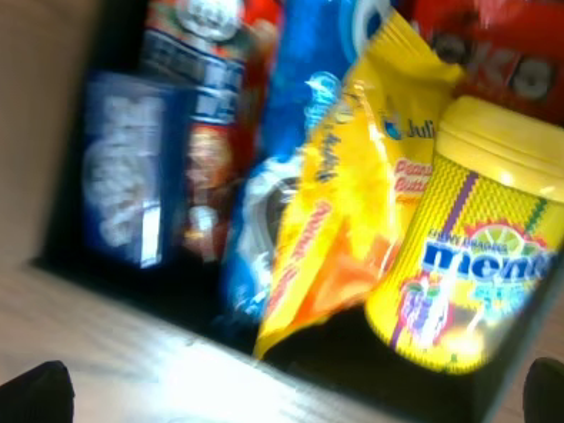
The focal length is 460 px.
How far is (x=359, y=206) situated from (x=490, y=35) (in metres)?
0.092

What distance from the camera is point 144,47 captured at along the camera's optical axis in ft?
0.655

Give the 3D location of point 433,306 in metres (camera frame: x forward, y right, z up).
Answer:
(0.160, 0.053, -0.033)

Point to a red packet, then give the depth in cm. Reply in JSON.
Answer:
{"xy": [510, 43], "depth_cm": 18.1}

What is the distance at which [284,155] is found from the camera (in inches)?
7.12

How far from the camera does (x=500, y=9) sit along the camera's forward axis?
0.588 feet

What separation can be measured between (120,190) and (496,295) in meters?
0.147

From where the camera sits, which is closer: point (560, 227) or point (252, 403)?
point (560, 227)

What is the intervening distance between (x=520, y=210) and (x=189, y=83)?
0.433 feet

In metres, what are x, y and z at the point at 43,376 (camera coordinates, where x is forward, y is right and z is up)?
(0.089, -0.046, -0.032)

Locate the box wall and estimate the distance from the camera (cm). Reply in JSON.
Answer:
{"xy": [439, 392], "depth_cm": 19.5}

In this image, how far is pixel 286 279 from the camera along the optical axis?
16.7 centimetres

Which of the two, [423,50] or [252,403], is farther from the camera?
[252,403]

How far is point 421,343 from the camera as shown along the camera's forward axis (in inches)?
6.48

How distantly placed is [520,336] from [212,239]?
132 mm

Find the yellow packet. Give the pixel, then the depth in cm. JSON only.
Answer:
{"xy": [337, 216], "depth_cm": 16.1}

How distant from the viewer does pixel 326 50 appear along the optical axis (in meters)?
0.168

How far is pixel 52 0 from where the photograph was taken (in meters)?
0.261

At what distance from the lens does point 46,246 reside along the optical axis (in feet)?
0.640

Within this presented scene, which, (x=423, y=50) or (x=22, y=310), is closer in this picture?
(x=423, y=50)
